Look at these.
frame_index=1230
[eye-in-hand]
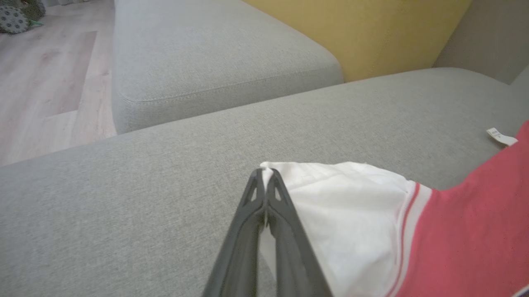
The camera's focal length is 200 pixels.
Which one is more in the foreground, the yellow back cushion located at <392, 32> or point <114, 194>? Point <114, 194>
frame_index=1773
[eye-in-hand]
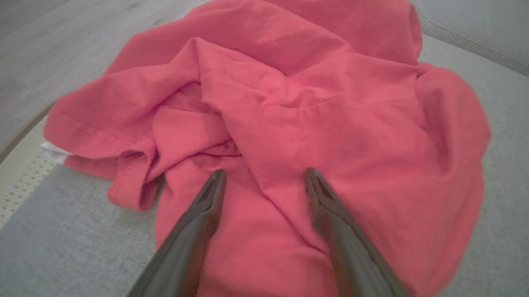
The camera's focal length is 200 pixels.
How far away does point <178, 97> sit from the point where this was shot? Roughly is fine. 114 mm
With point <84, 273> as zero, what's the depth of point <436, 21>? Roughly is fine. 256 mm
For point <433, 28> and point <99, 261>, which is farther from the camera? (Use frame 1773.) Point <433, 28>
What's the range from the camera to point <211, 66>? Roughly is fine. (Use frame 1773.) 102 mm
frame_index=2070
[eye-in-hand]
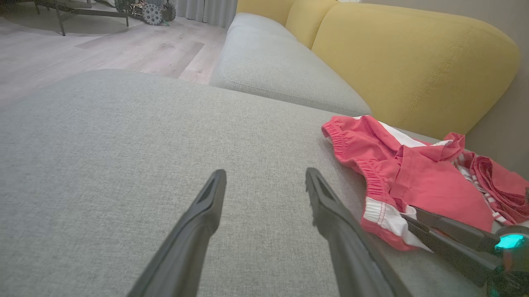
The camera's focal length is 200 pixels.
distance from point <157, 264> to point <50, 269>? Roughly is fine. 139 mm
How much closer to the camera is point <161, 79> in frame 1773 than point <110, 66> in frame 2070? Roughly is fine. 1055 mm
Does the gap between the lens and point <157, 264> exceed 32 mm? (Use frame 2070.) Yes
